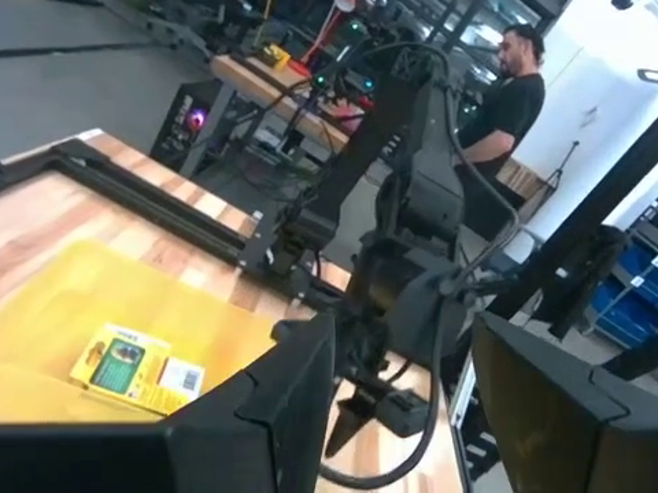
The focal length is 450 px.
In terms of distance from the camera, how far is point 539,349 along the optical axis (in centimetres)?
7.9

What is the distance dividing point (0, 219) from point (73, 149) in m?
0.206

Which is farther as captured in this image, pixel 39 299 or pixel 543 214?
pixel 543 214

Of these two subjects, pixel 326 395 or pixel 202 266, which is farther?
pixel 202 266

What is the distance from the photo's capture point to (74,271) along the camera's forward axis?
518 mm

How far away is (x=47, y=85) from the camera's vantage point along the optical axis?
2.720 metres

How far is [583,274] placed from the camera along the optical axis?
2.500 metres

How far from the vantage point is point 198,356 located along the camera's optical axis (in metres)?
0.550

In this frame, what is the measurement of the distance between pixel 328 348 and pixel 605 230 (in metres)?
2.990

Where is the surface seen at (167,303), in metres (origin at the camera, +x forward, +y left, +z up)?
(0.560, 0.195, -0.070)

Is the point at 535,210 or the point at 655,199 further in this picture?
the point at 535,210

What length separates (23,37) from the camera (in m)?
3.024

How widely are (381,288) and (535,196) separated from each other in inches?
205.10

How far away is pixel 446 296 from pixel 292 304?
440 millimetres

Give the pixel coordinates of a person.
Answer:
(509,88)

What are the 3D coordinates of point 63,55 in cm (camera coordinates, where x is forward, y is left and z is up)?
(315.1, 178.1, 129.0)

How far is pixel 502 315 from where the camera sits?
0.730 metres

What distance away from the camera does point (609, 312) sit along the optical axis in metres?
4.333
